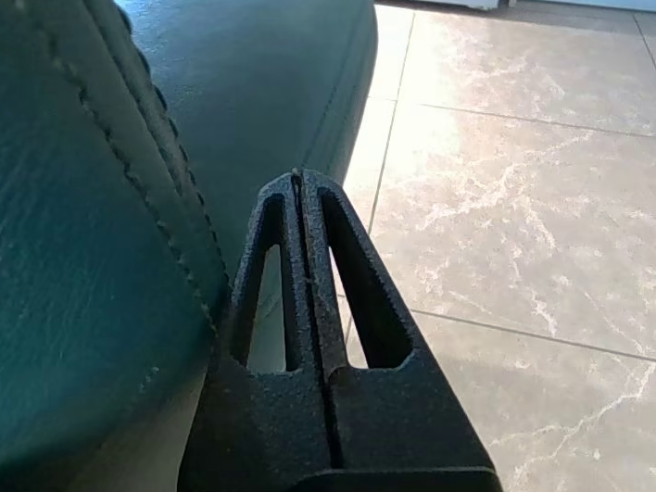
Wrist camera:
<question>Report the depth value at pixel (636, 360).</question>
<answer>around 92.1 cm</answer>
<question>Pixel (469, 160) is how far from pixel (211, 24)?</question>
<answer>around 109.9 cm</answer>
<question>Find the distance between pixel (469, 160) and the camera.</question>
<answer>around 125.2 cm</answer>
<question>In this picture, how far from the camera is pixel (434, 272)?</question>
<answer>around 101.9 cm</answer>
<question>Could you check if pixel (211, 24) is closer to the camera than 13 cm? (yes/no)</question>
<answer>no</answer>
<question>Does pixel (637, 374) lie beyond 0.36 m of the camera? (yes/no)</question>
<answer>yes</answer>
